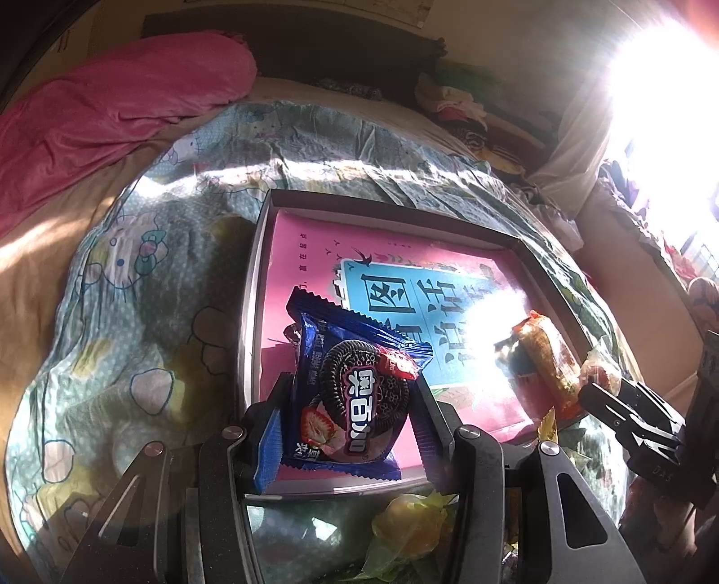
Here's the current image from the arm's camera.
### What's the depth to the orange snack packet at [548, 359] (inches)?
7.4

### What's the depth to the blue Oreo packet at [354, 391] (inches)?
3.8

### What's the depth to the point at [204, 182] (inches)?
9.9

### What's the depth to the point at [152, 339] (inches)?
5.5

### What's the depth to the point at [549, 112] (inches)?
47.2

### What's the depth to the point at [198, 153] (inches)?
12.0

